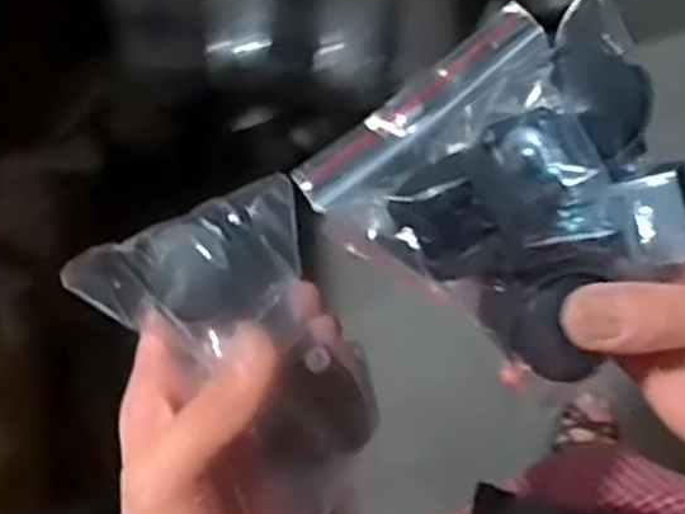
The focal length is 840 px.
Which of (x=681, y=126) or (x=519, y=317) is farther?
(x=681, y=126)

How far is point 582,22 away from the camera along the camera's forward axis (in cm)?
30.6

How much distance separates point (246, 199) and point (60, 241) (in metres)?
0.871

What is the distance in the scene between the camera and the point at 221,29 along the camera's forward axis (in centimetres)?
82.6

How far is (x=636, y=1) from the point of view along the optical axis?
1.523m

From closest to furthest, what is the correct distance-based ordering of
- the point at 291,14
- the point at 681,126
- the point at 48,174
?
the point at 291,14 < the point at 48,174 < the point at 681,126

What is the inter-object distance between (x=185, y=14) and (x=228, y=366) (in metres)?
0.627

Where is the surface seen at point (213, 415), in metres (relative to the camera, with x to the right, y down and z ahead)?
(-0.045, 0.055, 0.295)

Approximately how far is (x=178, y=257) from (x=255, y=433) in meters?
0.075

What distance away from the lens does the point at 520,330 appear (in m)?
0.304

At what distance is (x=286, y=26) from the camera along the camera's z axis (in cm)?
82.0

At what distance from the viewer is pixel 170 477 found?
0.287 metres

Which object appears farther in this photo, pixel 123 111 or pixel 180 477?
pixel 123 111

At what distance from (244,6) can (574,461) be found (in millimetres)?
549

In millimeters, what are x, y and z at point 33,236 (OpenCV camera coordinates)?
(-417, -27, 1112)

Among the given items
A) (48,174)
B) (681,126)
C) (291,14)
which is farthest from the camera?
(681,126)

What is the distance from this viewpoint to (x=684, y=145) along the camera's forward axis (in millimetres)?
1659

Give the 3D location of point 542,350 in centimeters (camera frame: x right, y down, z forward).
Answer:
(7.1, 3.3, 30.5)

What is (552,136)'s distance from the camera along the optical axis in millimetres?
292

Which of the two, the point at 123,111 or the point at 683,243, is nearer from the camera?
the point at 683,243

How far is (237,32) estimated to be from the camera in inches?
32.46

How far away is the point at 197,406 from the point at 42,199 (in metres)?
0.906
